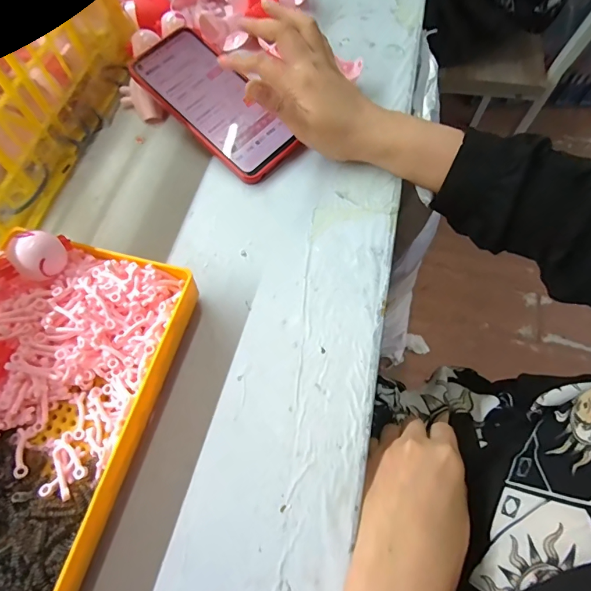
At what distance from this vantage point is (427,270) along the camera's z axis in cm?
110.9

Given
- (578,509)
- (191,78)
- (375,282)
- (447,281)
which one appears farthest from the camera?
(447,281)

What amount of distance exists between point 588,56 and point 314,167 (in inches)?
53.05

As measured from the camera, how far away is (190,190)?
372 mm

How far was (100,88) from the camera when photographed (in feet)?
1.293

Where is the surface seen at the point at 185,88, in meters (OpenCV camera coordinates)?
(-0.103, -0.194, 0.369)

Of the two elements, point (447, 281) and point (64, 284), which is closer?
point (64, 284)

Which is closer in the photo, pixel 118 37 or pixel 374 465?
pixel 374 465

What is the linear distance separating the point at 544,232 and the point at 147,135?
14.84 inches

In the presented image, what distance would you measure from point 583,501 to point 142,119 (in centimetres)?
46.2

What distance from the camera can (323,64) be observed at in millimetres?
339

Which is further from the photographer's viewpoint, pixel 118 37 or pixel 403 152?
pixel 118 37

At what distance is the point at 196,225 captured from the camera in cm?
34.6

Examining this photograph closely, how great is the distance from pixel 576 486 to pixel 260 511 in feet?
0.615

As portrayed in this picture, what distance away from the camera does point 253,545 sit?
24.8 centimetres

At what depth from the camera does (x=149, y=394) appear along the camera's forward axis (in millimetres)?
263

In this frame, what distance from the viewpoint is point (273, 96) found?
0.319 metres

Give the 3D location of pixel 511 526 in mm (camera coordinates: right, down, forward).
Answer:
(137, 147, 251)

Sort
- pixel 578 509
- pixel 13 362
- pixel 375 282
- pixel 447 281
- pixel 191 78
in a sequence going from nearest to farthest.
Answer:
1. pixel 578 509
2. pixel 13 362
3. pixel 375 282
4. pixel 191 78
5. pixel 447 281

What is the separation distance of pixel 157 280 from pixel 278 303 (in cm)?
9.3

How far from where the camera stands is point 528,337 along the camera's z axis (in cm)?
107.4

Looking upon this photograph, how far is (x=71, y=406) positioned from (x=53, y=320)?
6.1 cm

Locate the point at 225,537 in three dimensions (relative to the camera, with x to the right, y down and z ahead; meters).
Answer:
(-0.044, 0.154, 0.250)
